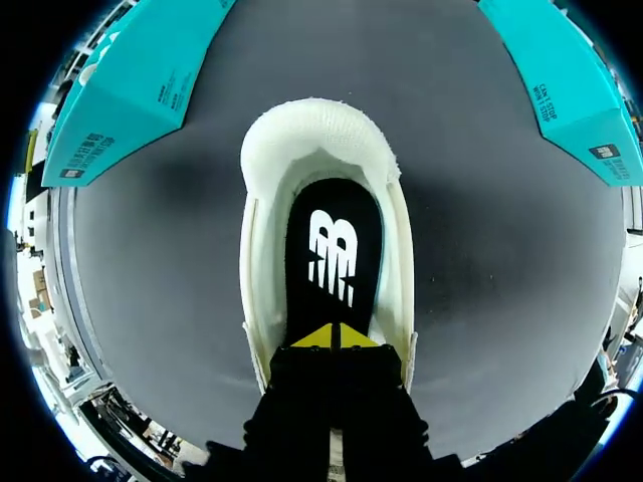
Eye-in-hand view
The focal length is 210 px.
Find the distance between the black insole seen at (333,250) and the camera. Answer in millimeters.
Answer: 124
Camera-to-point at (258,305) range, in millimeters?
Answer: 96
How far do you reckon the point at (406,165) is from the black insole seen at (333,250), in millimeters?
Answer: 93
Distance of the point at (246,406) from camera < 500 millimetres?
Answer: yep
For this image, determine the depth of the point at (345,292). Answer in millimeters.
Answer: 128
In the actual world, the point at (246,406) is how far from the point at (258,305), in millimeters?
Answer: 223
Quick one: depth of the point at (231,409), in millimeters?
Answer: 204
what depth is the point at (478,236) at
Answer in millimeters.
Answer: 158
